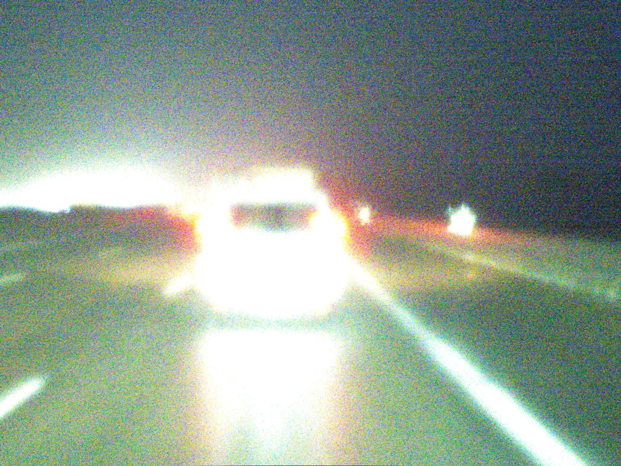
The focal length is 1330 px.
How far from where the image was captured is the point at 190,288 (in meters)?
15.5

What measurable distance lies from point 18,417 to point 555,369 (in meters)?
5.50

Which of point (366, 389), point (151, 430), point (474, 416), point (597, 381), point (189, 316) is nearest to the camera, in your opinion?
point (151, 430)

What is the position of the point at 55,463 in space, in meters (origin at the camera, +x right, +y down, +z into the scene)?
(-1.52, 1.37, 7.93)

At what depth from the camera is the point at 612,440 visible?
30.1 feet

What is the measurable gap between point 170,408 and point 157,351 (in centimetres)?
449

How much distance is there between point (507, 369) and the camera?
13.2 metres

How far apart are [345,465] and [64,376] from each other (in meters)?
4.73

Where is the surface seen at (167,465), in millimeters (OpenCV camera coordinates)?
(-872, 1404, 8103)

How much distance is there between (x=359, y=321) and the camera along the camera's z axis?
1559cm

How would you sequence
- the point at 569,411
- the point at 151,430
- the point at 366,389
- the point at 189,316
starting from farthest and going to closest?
the point at 189,316 → the point at 366,389 → the point at 569,411 → the point at 151,430

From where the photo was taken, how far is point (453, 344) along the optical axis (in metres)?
15.3

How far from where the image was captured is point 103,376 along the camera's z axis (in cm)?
1220

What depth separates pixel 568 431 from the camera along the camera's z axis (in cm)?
896

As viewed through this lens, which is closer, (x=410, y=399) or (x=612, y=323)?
(x=410, y=399)

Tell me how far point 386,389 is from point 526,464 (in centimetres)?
347

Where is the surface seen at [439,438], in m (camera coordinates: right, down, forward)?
(0.88, 1.39, 9.06)

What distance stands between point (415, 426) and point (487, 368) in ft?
12.1

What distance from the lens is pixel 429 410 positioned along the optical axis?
10317 millimetres

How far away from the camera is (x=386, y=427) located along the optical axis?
9529 millimetres

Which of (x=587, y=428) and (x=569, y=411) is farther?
(x=569, y=411)

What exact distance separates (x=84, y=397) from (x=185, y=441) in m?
2.36

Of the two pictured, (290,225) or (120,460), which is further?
(290,225)
